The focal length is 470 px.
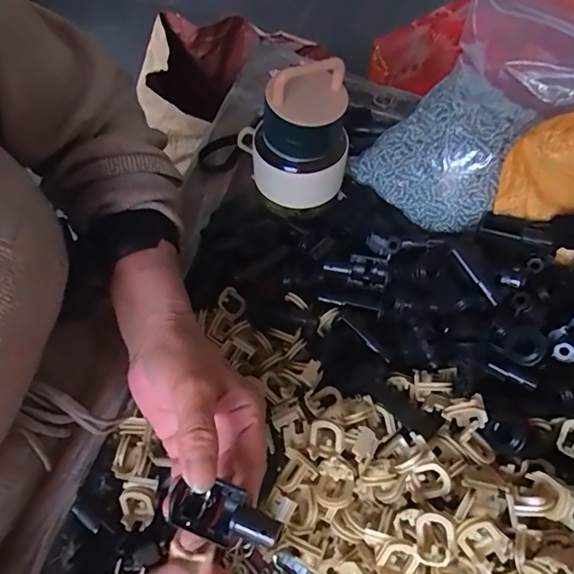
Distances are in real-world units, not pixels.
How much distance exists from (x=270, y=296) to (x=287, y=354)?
2.02 inches

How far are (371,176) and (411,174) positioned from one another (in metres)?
0.038

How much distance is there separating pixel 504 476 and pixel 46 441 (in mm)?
284

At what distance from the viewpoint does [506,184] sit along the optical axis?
13.69 inches

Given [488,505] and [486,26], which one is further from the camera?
[486,26]

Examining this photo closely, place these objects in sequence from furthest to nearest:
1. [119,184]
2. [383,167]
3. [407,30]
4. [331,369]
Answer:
[407,30] > [383,167] > [331,369] > [119,184]

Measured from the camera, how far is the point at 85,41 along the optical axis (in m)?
0.306

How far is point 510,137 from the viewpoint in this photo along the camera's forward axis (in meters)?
0.353

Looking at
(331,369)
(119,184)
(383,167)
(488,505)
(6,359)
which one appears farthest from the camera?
(383,167)

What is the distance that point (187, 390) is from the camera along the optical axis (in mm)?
240

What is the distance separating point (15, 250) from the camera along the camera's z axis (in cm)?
21.1

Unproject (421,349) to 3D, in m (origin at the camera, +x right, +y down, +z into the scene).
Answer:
(0.102, 0.047, 0.355)

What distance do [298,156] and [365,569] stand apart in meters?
0.283

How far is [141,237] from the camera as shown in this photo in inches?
12.17

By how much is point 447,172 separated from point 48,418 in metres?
0.330

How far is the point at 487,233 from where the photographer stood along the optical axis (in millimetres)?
359

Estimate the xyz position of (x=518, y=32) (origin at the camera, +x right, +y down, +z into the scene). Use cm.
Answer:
(17.8, -19.6, 35.9)

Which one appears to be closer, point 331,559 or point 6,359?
point 6,359

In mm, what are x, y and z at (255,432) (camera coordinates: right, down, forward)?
(-17, 79, 254)

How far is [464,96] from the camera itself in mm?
372

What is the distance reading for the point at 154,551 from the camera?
297 millimetres

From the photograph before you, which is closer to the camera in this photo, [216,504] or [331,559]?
[216,504]
